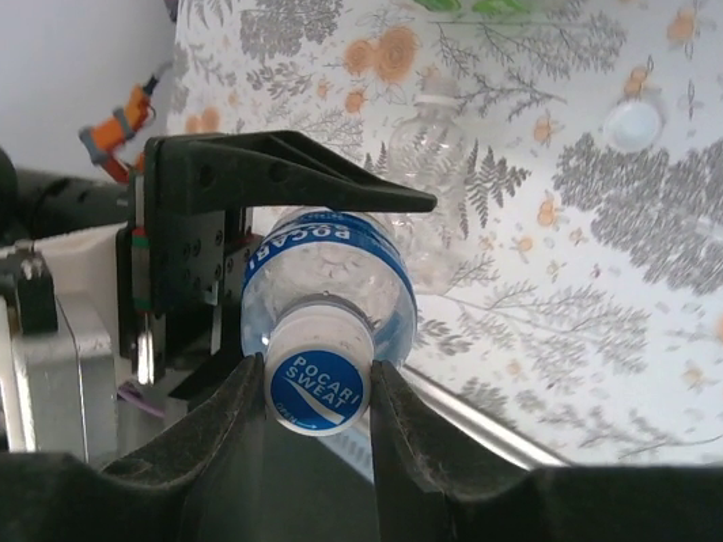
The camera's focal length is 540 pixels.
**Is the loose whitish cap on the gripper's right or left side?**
right

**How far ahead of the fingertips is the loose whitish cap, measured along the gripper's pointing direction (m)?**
0.221m

